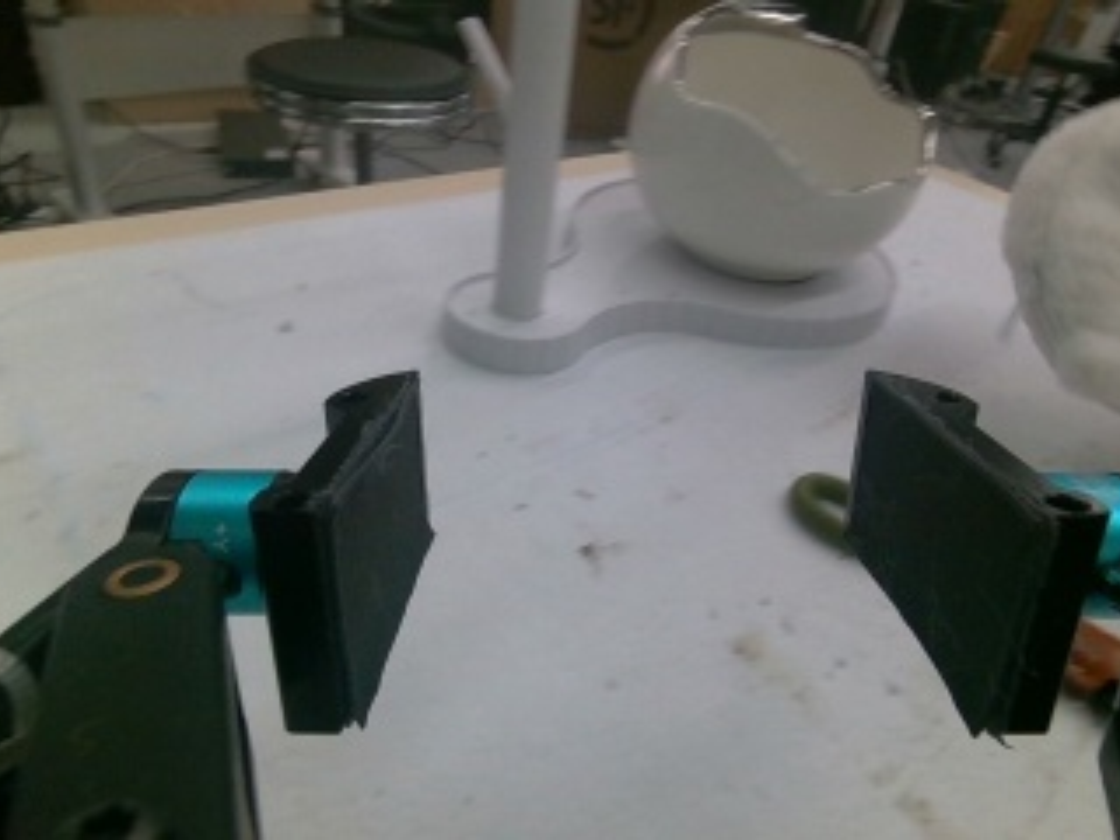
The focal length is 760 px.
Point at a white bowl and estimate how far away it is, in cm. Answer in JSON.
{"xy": [778, 96], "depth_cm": 37.7}
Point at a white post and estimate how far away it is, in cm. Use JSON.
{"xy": [530, 236], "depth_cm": 28.1}
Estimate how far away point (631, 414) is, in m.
0.281
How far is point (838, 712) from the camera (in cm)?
19.0
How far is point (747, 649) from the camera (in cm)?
20.2
